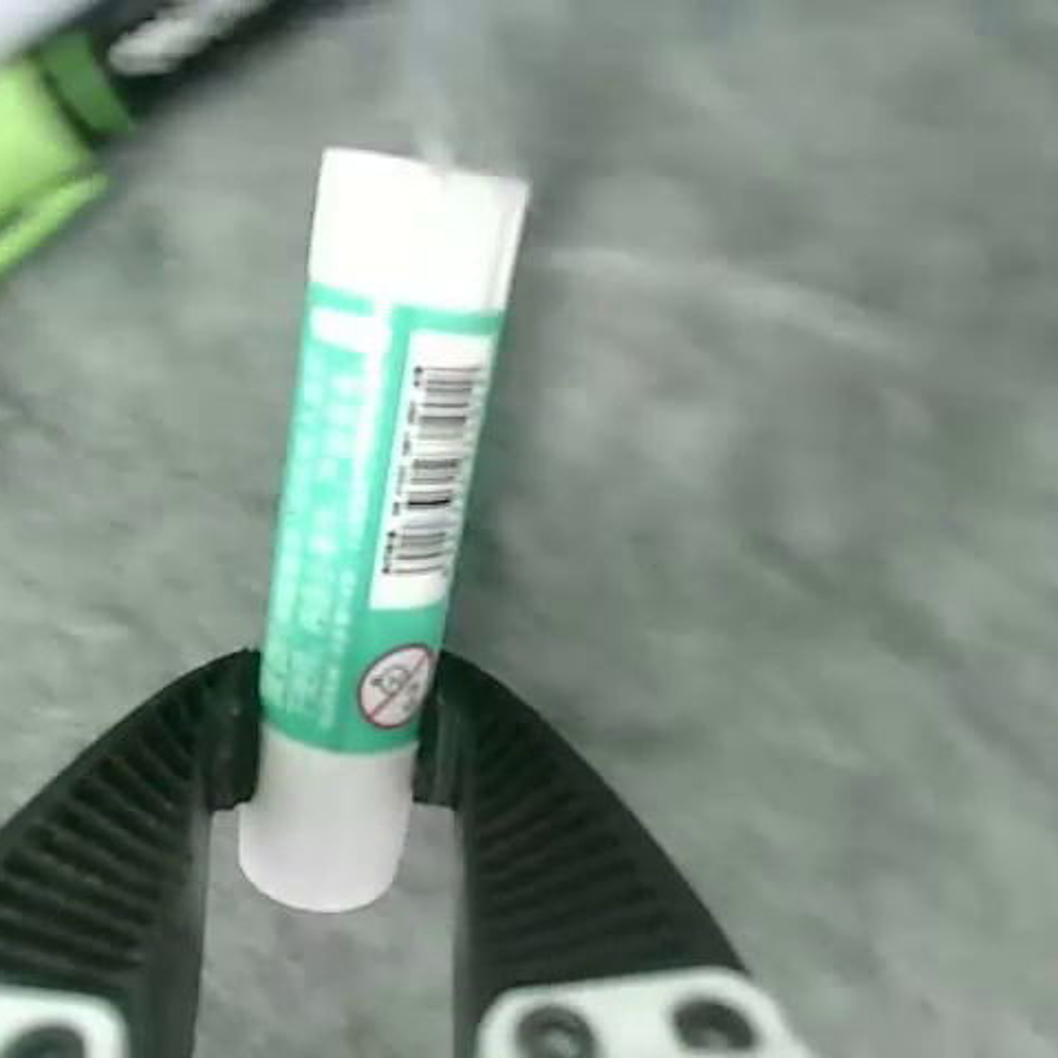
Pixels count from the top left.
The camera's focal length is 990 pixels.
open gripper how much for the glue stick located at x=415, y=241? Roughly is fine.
2 centimetres
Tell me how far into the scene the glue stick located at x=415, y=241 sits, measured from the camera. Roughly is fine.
9 centimetres
